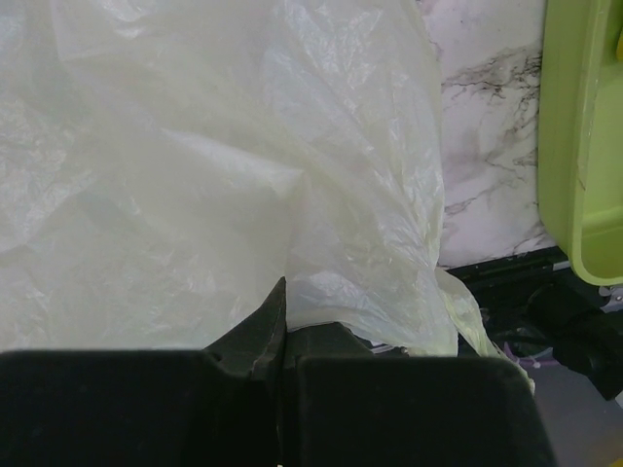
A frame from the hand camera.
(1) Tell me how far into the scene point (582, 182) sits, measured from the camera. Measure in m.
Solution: 0.314 metres
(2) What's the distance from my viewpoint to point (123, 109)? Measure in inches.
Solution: 11.2 inches
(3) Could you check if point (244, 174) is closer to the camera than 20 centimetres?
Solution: no
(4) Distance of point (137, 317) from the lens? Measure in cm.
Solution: 31.3 centimetres
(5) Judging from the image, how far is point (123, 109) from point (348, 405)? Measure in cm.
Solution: 31.4 centimetres
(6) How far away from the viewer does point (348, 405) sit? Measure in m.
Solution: 0.030 metres
